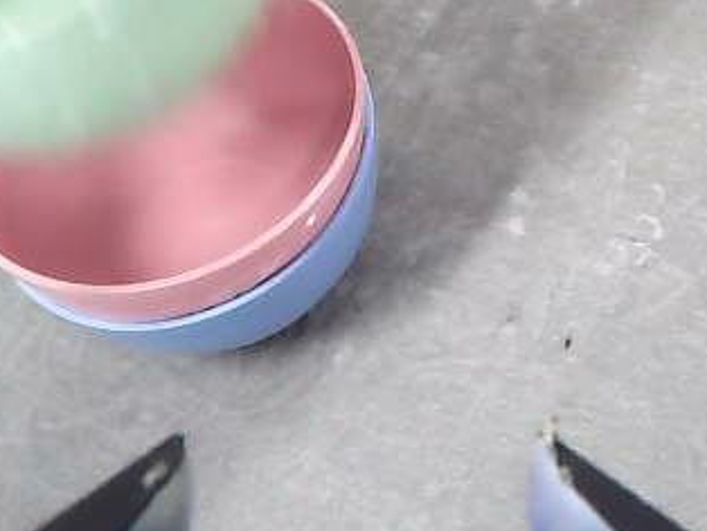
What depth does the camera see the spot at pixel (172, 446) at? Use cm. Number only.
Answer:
12.9
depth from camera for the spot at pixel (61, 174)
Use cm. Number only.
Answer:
40.8
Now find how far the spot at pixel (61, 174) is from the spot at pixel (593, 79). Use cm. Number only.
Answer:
22.5
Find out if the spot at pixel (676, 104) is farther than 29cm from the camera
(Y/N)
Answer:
Y
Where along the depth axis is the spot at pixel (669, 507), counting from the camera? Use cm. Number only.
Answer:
34.0
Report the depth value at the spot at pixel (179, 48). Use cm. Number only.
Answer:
24.8
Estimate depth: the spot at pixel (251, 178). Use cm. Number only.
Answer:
43.4
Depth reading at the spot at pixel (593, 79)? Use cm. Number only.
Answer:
43.3
